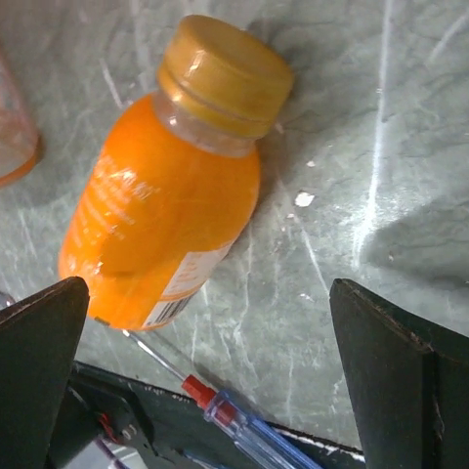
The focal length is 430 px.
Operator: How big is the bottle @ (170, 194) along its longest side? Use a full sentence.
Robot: Tip to tip, the bottle @ (170, 194) measures about 0.116m.
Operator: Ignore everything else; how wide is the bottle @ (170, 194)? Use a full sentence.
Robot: The bottle @ (170, 194) is approximately 0.056m in width.
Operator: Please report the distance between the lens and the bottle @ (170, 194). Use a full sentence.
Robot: The distance between the lens and the bottle @ (170, 194) is 0.133m.
